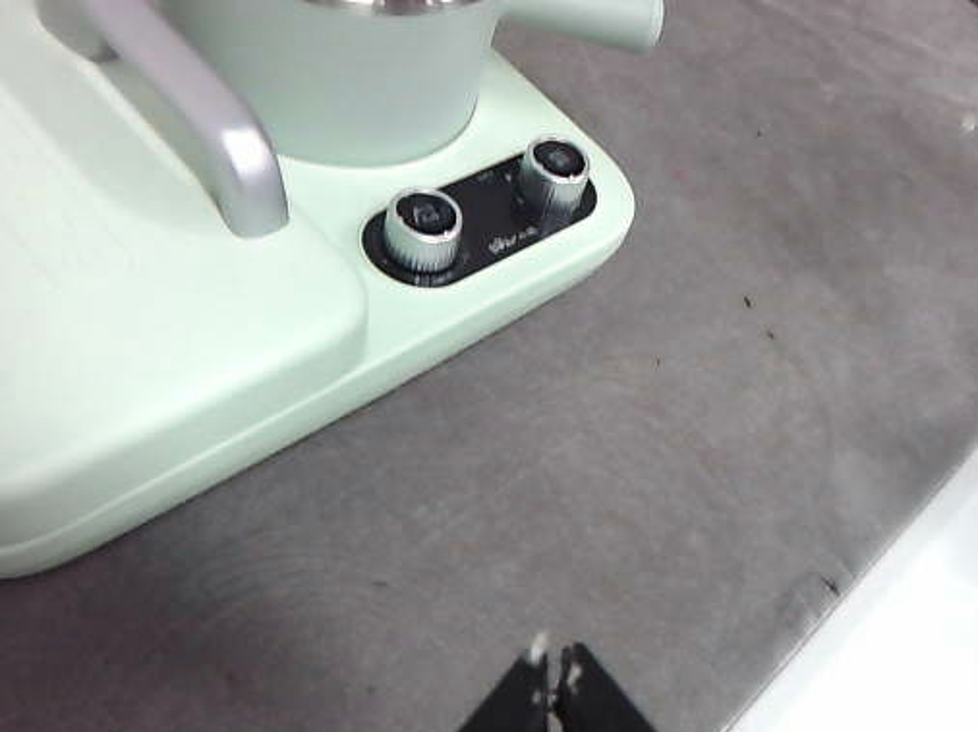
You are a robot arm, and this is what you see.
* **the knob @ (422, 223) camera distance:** 37.8 cm
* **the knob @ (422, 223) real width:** 3.1 cm
